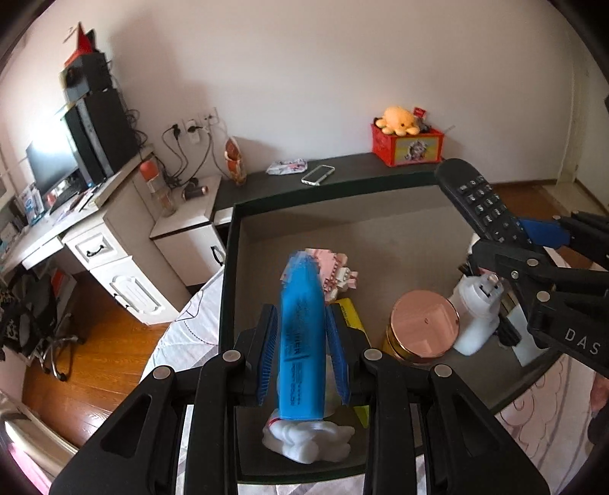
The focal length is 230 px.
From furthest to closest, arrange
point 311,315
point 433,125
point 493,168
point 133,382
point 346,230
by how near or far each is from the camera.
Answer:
point 493,168
point 433,125
point 133,382
point 346,230
point 311,315

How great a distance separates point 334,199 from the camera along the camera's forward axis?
0.769ft

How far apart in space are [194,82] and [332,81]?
2.027ft

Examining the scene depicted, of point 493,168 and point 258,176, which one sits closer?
point 258,176

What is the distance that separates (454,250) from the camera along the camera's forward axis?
20.8 centimetres

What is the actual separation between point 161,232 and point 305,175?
65.8cm

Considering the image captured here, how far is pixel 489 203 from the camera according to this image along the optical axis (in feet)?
0.375

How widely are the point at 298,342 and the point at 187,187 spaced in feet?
3.476

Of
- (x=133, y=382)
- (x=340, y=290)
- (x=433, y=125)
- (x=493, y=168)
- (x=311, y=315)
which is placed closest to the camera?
(x=311, y=315)

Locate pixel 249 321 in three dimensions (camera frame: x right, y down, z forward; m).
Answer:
(-0.039, 0.056, 0.177)

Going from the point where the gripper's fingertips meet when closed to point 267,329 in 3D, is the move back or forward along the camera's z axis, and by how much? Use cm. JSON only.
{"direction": "back", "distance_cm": 3.5}

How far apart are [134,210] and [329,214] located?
0.851 meters

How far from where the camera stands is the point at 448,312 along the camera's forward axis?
115mm

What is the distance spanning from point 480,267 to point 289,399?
0.137 meters

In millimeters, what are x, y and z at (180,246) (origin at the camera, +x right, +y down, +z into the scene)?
(-497, -15, 895)

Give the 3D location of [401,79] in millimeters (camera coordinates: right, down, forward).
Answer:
(507, -845, 851)

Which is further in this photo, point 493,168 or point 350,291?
point 493,168

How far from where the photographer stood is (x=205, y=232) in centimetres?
86.4

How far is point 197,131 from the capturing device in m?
0.904

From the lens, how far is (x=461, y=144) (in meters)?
1.114

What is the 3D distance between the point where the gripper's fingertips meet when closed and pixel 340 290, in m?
0.057

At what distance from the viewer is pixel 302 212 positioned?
0.784 feet

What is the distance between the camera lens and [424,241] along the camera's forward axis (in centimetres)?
22.3

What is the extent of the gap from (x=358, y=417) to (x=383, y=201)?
0.210 metres

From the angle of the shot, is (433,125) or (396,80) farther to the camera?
(433,125)

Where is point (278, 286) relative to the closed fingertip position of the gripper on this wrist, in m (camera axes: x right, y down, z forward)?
(-0.019, -0.002, 0.078)

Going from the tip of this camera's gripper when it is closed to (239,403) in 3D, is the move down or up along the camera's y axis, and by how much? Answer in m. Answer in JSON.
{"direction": "down", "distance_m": 0.017}
